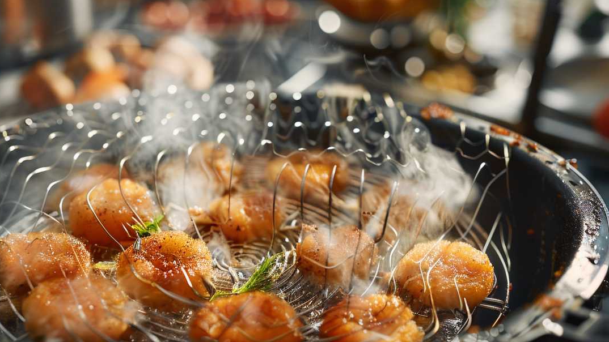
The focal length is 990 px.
Please work out how wide the rosemary sprig located at [256, 278] is.
Approximately 0.010 m
